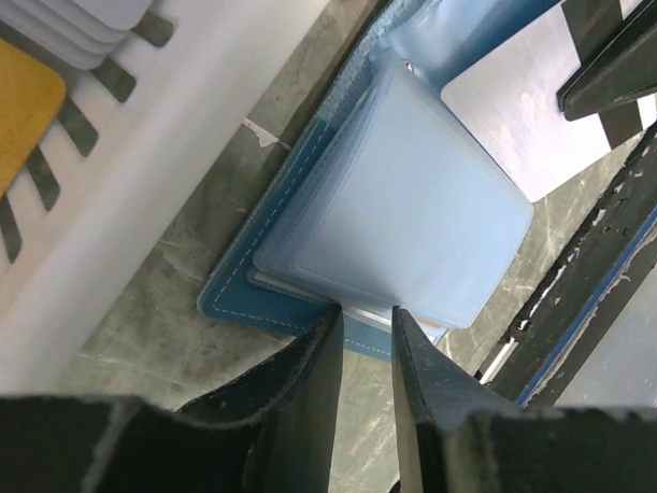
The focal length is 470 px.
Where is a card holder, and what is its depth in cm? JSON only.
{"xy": [400, 228], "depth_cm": 13.4}
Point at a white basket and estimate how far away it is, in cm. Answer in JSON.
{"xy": [29, 295], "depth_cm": 5.8}
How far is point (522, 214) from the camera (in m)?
0.172
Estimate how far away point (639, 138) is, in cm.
22.8
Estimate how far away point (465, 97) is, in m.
0.130
